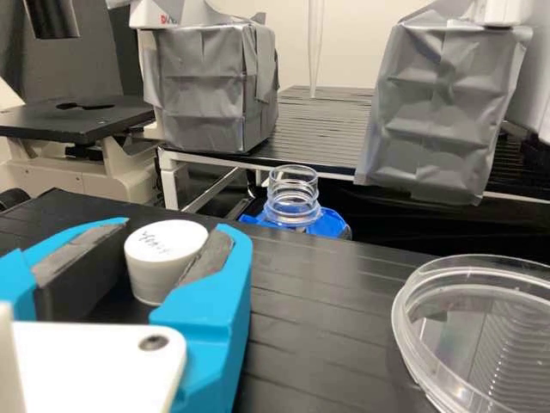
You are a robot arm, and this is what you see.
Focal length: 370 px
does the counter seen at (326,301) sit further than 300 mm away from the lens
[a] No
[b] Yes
[a] No
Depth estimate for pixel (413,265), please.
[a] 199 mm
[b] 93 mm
[a] 199 mm
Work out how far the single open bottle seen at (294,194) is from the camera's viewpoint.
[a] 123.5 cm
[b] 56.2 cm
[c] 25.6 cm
[c] 25.6 cm
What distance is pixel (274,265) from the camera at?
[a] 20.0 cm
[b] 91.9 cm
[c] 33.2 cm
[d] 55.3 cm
[a] 20.0 cm
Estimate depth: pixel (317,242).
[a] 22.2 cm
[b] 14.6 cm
[a] 22.2 cm
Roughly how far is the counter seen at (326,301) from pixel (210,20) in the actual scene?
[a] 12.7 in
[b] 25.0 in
[a] 12.7 in
